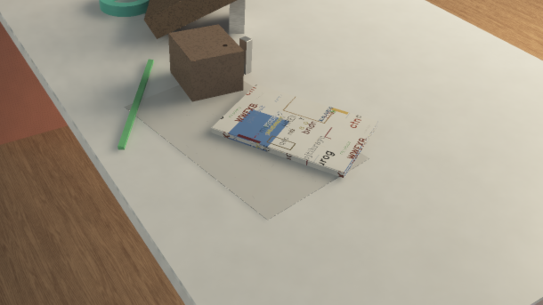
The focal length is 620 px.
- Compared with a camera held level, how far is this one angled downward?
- 37 deg
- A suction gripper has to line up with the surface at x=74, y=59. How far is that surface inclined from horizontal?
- 0 deg
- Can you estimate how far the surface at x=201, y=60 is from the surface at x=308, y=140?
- 22.6 cm
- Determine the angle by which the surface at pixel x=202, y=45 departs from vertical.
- 90 deg
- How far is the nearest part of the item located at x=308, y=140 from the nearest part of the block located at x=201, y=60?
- 1.7 cm
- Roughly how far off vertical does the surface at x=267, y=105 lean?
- 90 deg
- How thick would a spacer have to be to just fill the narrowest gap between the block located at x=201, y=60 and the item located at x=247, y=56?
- 2.1 cm
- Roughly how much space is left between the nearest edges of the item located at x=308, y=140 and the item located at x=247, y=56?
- 5.3 cm
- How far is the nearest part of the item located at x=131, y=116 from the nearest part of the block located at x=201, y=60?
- 3.6 cm
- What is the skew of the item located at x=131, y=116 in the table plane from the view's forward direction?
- 2 deg
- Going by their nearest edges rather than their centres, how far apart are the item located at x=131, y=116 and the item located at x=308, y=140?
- 12.9 cm
